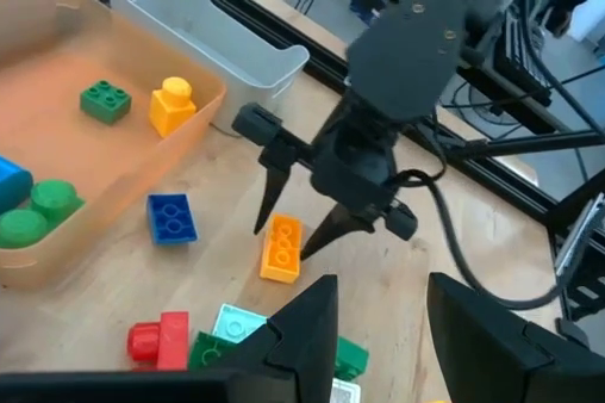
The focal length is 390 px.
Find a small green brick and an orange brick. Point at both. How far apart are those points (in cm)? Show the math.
Small green brick: at (105, 100), depth ≈ 36.2 cm
Orange brick: at (279, 267), depth ≈ 35.7 cm
Difference across the image ≈ 22.8 cm
Depth difference = 36.2 - 35.7 = 0.5 cm
Distance = √(difference across the image² + depth difference²) = √(22.8² + 0.5²) = 22.8 cm
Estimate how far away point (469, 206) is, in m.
0.603
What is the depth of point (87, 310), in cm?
27.8
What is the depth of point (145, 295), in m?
0.303
